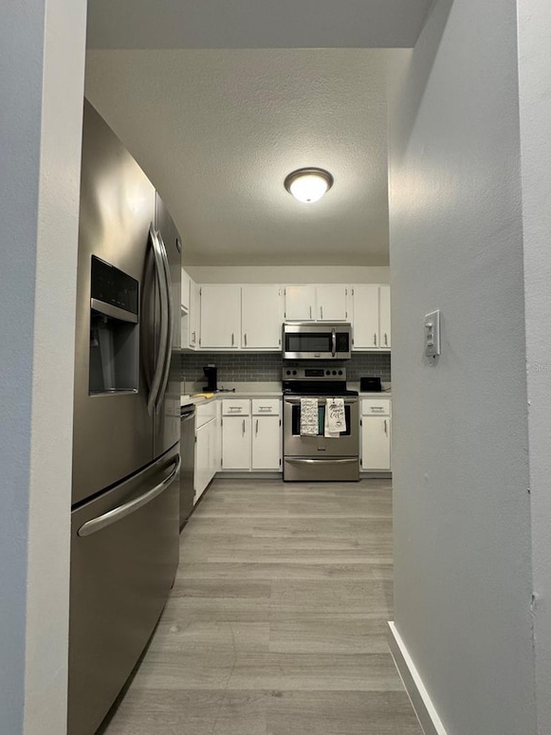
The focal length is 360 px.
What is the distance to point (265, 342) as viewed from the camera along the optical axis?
13.4ft

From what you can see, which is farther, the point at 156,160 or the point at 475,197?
the point at 156,160

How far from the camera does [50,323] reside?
61cm

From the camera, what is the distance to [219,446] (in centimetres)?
378

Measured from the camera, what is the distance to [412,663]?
1180mm

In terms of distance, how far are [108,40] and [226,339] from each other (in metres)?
3.04

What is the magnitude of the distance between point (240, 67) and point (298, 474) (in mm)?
3292

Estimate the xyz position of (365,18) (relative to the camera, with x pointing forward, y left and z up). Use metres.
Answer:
(1.05, -0.27, 1.03)

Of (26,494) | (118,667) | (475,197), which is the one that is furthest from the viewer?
(118,667)

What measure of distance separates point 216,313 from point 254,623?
3.12 metres

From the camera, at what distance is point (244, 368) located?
4424 millimetres

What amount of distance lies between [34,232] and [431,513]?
1135 millimetres

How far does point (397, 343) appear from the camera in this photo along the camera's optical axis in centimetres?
133

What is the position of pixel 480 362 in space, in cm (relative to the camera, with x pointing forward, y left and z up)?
(77, -44, 1)

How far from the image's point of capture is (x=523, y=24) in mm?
628

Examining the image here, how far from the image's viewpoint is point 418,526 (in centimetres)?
112

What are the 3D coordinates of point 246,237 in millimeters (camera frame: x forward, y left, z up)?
(3766, 306, 1361)

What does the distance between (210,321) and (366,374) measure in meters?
1.97

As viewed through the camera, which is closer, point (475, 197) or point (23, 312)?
point (23, 312)

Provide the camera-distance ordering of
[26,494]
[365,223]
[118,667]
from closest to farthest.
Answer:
1. [26,494]
2. [118,667]
3. [365,223]

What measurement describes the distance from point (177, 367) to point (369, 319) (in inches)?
111

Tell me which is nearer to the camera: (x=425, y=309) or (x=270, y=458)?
(x=425, y=309)

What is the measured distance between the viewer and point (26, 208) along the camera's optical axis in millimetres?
577
